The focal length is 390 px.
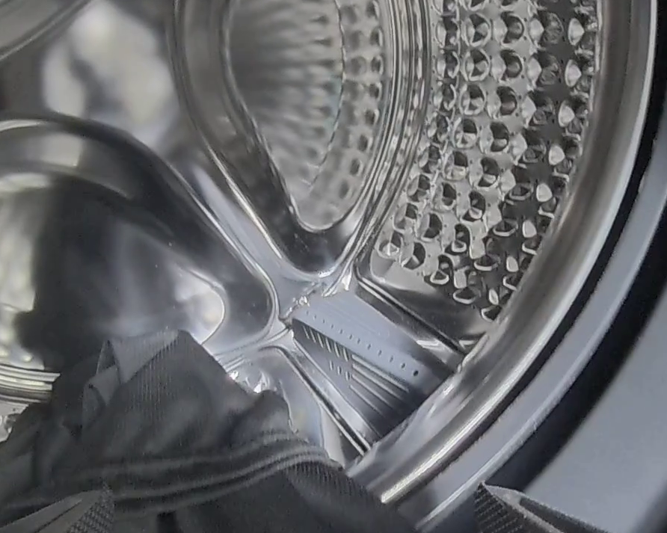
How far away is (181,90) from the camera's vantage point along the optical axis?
0.751 ft

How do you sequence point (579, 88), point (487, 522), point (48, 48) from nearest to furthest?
1. point (487, 522)
2. point (48, 48)
3. point (579, 88)

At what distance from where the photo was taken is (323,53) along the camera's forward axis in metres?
0.31

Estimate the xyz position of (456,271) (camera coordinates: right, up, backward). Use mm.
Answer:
(93, -3, -291)

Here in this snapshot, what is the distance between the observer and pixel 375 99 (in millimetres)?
349

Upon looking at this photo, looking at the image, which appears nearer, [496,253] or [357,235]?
[496,253]

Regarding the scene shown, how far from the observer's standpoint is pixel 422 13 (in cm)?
29.4

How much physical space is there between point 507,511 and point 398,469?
59 mm

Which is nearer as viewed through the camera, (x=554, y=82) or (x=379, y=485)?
(x=379, y=485)

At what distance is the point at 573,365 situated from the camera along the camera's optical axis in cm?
12.8

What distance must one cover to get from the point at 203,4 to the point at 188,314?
240mm

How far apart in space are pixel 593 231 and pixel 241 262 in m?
0.25

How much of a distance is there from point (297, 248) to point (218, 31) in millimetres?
184

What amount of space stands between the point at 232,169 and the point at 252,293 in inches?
4.44

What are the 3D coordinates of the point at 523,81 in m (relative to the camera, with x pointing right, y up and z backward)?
(0.134, 0.129, -0.246)

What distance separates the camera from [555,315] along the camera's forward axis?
0.14 meters

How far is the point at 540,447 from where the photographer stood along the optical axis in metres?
0.12

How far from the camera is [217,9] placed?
0.22 metres

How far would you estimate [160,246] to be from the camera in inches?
11.17

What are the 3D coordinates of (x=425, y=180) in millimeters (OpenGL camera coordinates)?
(79, 73, -327)

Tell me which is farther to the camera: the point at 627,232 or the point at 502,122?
the point at 502,122

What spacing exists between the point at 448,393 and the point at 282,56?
263mm

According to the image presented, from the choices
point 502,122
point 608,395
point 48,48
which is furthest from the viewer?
point 502,122
